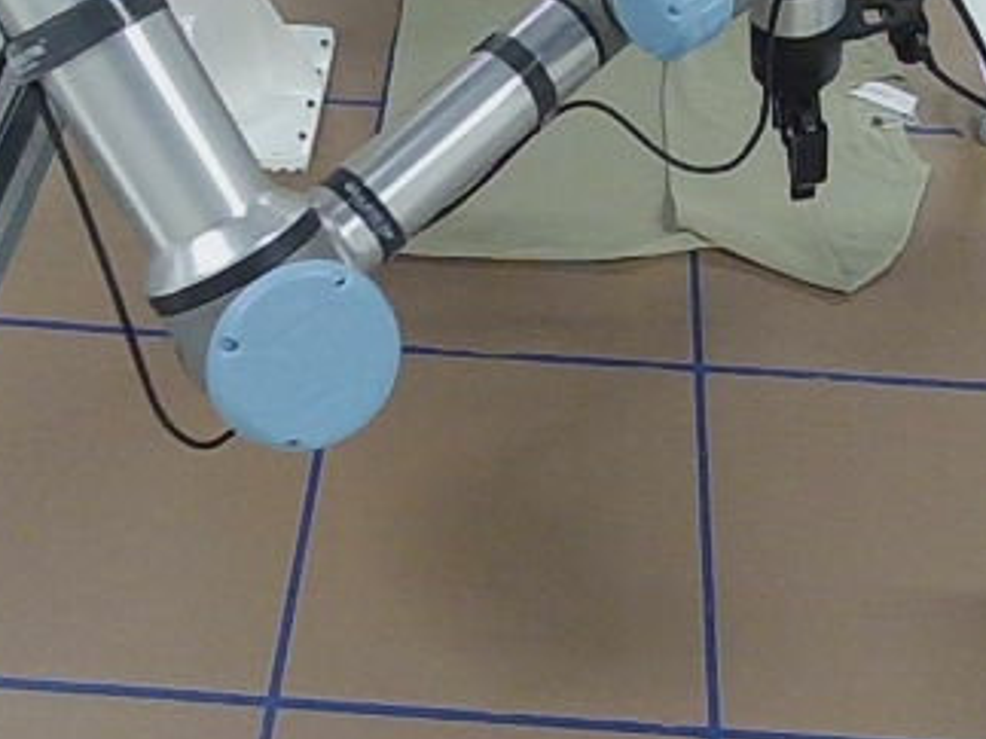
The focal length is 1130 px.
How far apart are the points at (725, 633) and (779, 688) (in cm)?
6.9
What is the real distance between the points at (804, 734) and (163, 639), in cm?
59.4
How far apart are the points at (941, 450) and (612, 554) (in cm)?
37.4
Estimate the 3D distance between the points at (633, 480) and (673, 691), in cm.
22.2
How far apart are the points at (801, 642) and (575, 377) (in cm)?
36.2
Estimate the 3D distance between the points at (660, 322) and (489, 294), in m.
0.197
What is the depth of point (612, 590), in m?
1.083
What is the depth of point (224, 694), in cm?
102.5
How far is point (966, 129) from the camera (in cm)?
144.0
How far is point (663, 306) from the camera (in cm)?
128.8
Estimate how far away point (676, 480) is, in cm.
115.4
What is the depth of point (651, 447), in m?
1.180
